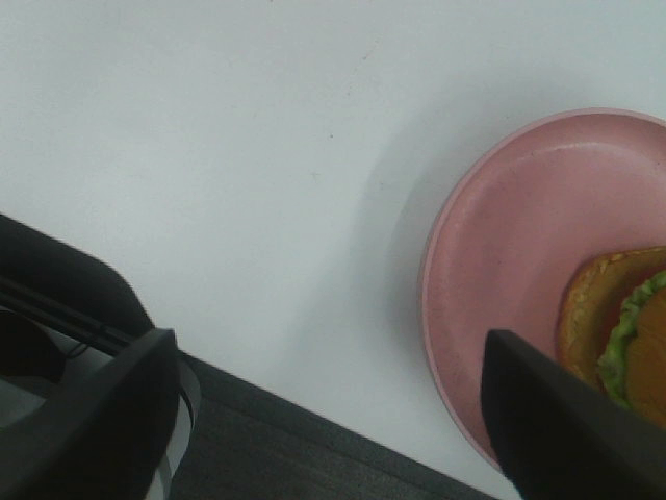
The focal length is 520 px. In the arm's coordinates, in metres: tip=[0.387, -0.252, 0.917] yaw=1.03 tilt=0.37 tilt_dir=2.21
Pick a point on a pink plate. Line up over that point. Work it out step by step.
Pink plate: pixel (500, 301)
Where the gripper would land: (283, 279)
Gap right in the image ≈ 0.121 m
Gap up in the image ≈ -0.013 m
Image right, in the arm's axes = (cos(yaw), sin(yaw)) = (cos(1.03), sin(1.03)) = (0.515, 0.857)
Image up, in the arm's axes = (-sin(yaw), cos(yaw)) = (-0.857, 0.515)
Move = gap right × image right + gap up × image up = 0.121 × (0.515, 0.857) + (-0.013) × (-0.857, 0.515) = (0.073, 0.097) m
Goal = tip + move = (0.387, -0.252) + (0.073, 0.097) = (0.460, -0.155) m
Length of the move = √(0.073² + 0.097²) = 0.121 m
Already lined up (within 0.02 m)? 0.121 ≥ 0.02, so no
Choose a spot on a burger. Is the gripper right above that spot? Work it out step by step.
Burger: pixel (624, 333)
Where the gripper would land: (283, 279)
Gap right in the image ≈ 0.153 m
Gap up in the image ≈ -0.019 m
Image right, in the arm's axes = (cos(yaw), sin(yaw)) = (cos(1.03), sin(1.03)) = (0.515, 0.857)
Image up, in the arm's axes = (-sin(yaw), cos(yaw)) = (-0.857, 0.515)
Move = gap right × image right + gap up × image up = 0.153 × (0.515, 0.857) + (-0.019) × (-0.857, 0.515) = (0.095, 0.121) m
Goal = tip + move = (0.387, -0.252) + (0.095, 0.121) = (0.482, -0.131) m
Length of the move = √(0.095² + 0.121²) = 0.154 m
Lined up (within 0.02 m)? 0.154 ≥ 0.02, so no
